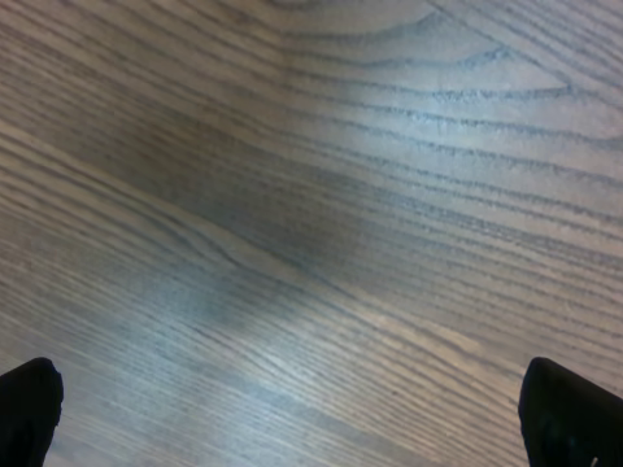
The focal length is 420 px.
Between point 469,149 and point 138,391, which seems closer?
point 469,149

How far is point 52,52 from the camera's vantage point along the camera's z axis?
0.567 feet

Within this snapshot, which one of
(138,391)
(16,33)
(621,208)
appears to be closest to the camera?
(16,33)

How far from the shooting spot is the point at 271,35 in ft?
0.570

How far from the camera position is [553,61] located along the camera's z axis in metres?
0.179

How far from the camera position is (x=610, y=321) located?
0.213 m

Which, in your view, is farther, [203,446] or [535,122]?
[203,446]

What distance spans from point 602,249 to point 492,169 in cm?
6.6

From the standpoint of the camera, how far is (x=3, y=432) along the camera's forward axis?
0.068m

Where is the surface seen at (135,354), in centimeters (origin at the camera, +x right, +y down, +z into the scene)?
(-9.3, 6.4, 21.6)

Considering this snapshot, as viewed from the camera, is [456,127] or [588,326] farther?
[588,326]

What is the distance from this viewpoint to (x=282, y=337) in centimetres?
21.3

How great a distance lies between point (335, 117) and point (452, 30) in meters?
0.058

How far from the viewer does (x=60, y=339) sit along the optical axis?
8.36 inches

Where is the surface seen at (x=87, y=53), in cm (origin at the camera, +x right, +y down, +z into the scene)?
(-9.6, -7.7, 17.3)

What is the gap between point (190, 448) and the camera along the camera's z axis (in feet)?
0.765

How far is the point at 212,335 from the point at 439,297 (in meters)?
0.114

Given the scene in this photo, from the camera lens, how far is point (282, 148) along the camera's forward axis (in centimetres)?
18.7

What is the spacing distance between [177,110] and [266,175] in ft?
0.158

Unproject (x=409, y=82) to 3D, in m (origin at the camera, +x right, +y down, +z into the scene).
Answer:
(0.041, -0.064, 0.180)

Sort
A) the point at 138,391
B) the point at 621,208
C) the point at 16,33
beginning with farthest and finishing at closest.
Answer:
the point at 138,391
the point at 621,208
the point at 16,33

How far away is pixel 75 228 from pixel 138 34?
94mm

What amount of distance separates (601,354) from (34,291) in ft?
0.943
